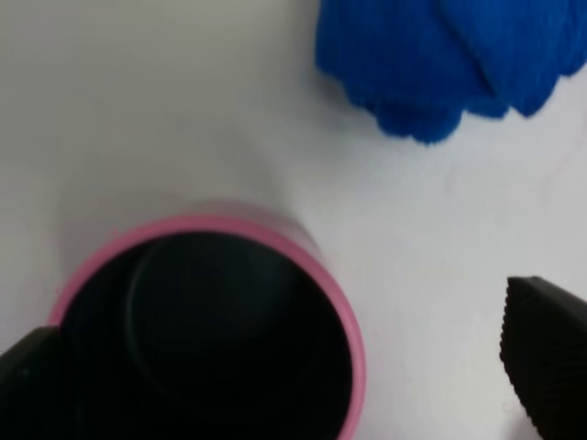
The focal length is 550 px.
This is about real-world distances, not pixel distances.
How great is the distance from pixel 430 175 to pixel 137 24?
11.5 cm

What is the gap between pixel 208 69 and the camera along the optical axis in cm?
19.4

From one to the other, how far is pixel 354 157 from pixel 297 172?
0.82 inches

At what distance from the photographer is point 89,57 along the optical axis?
197mm

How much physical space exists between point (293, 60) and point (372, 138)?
0.039m

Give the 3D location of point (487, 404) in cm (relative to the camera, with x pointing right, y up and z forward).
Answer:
(7.1, -6.6, 20.2)

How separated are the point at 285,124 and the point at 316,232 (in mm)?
40

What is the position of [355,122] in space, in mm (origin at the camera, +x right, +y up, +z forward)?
(22, 35, 192)

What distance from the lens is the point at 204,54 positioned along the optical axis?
7.60 inches

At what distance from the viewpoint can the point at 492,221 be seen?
0.626 ft

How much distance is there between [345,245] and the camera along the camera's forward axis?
201 millimetres

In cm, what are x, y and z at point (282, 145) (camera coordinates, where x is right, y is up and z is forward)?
(-0.3, 2.8, 19.6)

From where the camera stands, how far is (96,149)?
0.202 m

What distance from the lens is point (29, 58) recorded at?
0.198m

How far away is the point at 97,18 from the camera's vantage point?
19.4 cm

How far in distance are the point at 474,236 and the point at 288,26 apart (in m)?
0.097

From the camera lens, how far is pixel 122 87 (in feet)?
0.648

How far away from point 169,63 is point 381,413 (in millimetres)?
149
